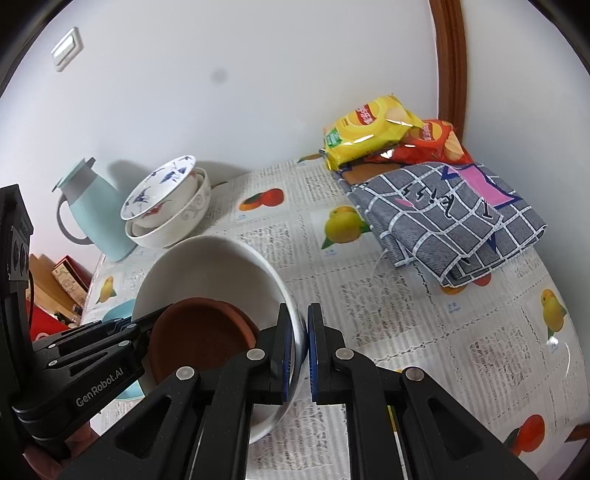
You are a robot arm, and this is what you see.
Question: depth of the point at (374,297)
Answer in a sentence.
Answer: The depth is 0.243 metres.

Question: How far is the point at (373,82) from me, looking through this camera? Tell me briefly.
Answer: Looks like 0.371 metres.

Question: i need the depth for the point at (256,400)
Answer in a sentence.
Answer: It's 0.064 metres away.

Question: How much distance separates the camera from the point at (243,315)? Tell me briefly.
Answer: 0.118 metres.

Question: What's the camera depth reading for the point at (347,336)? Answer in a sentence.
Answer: I'd estimate 0.224 metres.

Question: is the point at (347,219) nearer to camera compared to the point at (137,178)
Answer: Yes.

